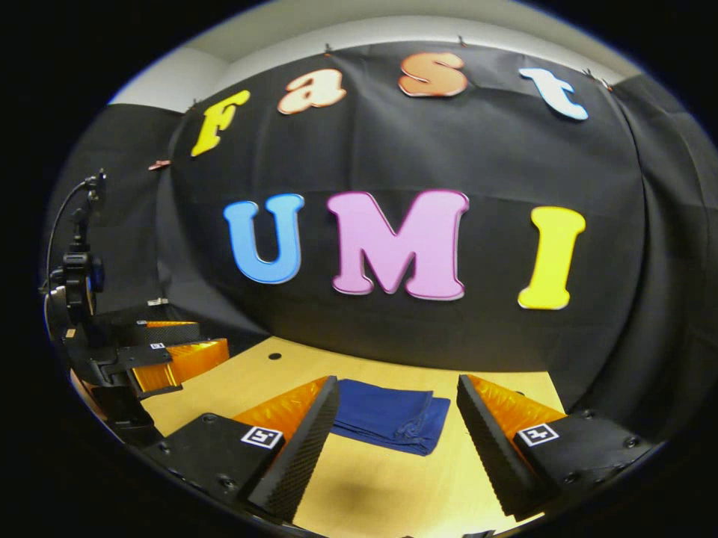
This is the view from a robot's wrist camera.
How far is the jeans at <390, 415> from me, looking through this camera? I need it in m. 0.493
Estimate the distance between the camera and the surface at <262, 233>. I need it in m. 0.813
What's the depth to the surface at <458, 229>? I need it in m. 0.570
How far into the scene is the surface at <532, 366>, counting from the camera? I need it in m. 0.555
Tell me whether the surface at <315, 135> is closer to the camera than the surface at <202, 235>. Yep.
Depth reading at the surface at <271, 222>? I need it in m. 0.786
